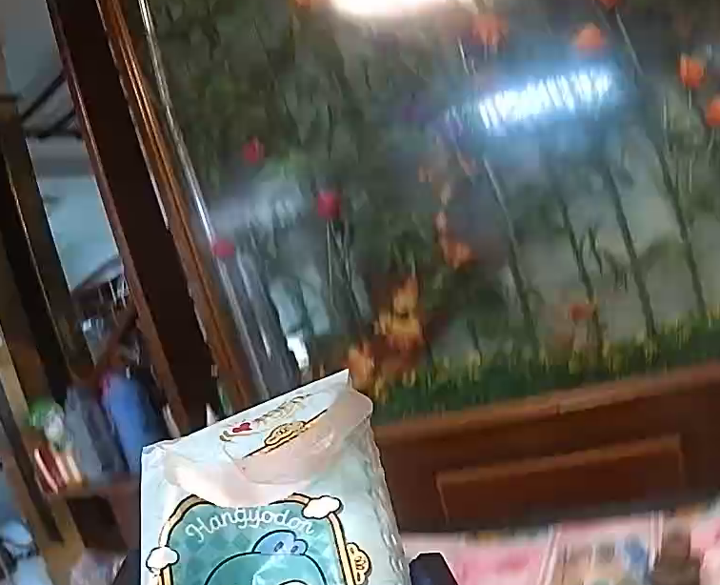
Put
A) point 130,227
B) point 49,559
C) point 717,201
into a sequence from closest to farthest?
1. point 717,201
2. point 130,227
3. point 49,559

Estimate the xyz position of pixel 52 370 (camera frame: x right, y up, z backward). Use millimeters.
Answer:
(-1295, -292, -2233)

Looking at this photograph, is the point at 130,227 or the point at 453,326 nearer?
the point at 453,326

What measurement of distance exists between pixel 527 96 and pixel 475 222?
361 millimetres

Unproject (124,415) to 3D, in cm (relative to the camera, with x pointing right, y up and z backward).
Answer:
(-81.0, -41.0, -187.4)

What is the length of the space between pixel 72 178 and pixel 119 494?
3.399 m

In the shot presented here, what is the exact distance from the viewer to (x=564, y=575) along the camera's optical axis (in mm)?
626

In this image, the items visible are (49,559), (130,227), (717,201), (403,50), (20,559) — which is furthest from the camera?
(20,559)

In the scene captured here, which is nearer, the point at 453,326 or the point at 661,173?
the point at 661,173

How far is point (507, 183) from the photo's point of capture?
1460 mm

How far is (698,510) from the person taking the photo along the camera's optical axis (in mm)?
650

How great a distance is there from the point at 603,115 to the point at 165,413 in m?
1.671

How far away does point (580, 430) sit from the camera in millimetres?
1369

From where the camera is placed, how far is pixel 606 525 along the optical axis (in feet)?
2.338

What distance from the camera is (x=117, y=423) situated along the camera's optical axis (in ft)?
6.162

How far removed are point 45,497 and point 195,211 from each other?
1421 millimetres

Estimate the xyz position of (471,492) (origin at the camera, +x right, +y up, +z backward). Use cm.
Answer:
(31.1, -52.3, -149.7)

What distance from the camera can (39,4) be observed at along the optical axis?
240.4 centimetres

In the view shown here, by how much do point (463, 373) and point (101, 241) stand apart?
4.000m

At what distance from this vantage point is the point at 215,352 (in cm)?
179.1

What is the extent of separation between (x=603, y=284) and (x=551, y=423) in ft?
1.238

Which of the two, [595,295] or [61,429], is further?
[61,429]

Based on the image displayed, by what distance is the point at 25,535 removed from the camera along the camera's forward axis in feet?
11.174
